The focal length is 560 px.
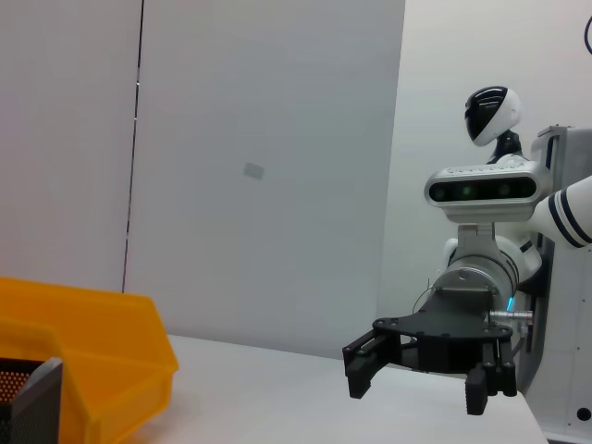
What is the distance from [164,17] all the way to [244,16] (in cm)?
12.4

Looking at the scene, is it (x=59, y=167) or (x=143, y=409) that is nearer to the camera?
(x=143, y=409)

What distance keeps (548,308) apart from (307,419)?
63.32 inches

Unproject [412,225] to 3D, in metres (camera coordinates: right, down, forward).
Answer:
(0.534, 0.003, 2.472)

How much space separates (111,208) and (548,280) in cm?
159.6

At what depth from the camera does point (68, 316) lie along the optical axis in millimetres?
545

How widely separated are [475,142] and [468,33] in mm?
622

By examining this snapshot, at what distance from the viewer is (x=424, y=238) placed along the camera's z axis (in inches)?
96.98

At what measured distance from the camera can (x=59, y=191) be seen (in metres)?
0.752

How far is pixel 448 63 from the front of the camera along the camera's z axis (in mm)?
2449

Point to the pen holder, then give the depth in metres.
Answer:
(32, 402), 0.319 metres

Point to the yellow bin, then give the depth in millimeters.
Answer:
(84,355), 539 millimeters

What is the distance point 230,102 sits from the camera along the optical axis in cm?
84.5

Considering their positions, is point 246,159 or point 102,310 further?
point 246,159

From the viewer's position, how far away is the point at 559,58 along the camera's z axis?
2.382 m

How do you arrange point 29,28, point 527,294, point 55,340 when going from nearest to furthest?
point 55,340
point 29,28
point 527,294

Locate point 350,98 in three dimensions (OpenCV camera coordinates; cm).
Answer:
(8.7, -18.3, 81.7)

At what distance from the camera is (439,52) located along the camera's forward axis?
2.455 meters

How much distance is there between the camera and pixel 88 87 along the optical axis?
783mm
